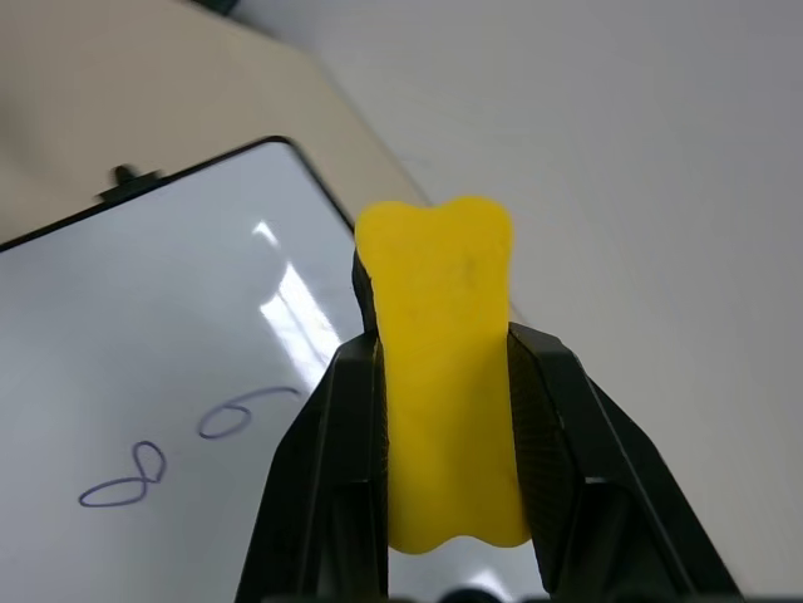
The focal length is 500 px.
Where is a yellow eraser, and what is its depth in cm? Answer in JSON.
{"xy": [436, 263], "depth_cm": 9.6}
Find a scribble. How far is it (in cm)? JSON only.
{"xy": [143, 480], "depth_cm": 21.1}
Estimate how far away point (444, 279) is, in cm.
9.5
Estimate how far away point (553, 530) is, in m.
0.067
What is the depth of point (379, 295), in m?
0.093
